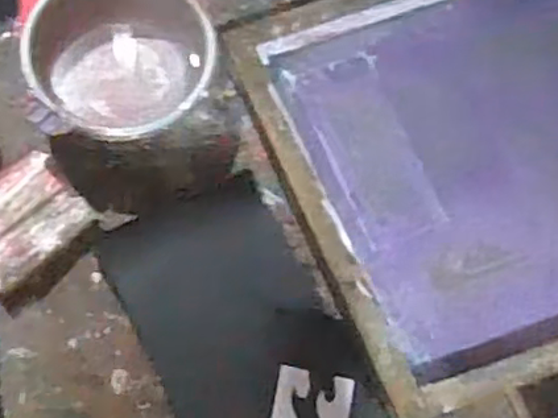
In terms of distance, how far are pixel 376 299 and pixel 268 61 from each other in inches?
11.91

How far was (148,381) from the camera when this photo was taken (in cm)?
78.3

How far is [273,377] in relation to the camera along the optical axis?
30.16 inches

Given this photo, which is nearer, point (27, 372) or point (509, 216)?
point (27, 372)

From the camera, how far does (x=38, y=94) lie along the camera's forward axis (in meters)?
0.784

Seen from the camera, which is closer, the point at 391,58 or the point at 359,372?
the point at 359,372

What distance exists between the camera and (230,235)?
81.3cm

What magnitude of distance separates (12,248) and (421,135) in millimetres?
466

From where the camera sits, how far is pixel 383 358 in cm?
77.0

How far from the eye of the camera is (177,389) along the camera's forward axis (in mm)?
782

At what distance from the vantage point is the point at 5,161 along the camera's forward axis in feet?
2.737

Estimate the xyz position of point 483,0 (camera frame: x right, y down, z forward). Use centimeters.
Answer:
(24.6, -25.4, 102.7)

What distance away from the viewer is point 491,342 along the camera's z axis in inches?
32.38

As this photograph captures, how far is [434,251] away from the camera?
0.864m

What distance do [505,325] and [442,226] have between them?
121 mm

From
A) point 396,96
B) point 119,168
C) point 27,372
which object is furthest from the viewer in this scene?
point 396,96

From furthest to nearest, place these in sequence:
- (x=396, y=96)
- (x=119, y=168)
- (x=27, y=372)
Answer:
(x=396, y=96) > (x=119, y=168) > (x=27, y=372)

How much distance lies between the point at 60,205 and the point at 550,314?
0.516 m

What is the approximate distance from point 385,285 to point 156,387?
0.859 ft

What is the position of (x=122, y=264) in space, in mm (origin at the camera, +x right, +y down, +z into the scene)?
(-165, 58, 811)

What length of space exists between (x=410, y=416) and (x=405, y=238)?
0.200 metres

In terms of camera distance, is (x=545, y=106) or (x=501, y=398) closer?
(x=501, y=398)

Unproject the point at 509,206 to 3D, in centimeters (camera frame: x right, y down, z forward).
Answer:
(24.5, -0.1, 89.2)
